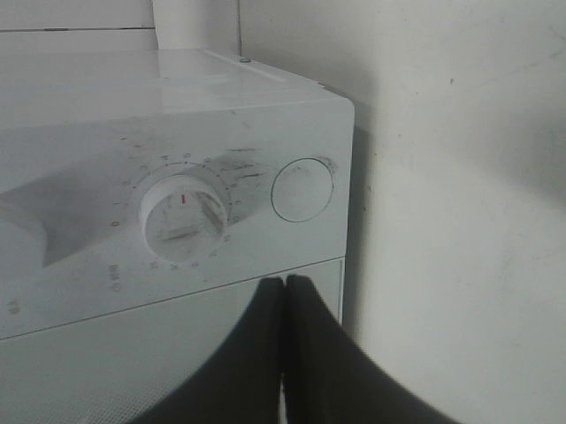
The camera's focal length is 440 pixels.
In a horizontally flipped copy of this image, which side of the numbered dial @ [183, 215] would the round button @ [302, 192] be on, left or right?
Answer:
left
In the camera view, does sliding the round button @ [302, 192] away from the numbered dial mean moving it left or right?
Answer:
right
